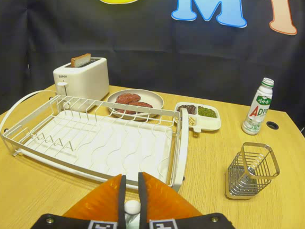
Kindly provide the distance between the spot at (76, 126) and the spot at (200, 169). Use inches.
Somewhere around 13.8 inches.
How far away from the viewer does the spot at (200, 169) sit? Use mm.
Close to 349 millimeters.
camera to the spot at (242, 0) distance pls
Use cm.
I'd estimate 53.5 centimeters.
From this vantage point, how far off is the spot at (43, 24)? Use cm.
Roughly 69.1 centimeters.
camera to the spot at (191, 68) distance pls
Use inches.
The camera is 29.5 inches from the spot at (191, 68).
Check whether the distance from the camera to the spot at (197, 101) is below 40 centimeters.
Nope.
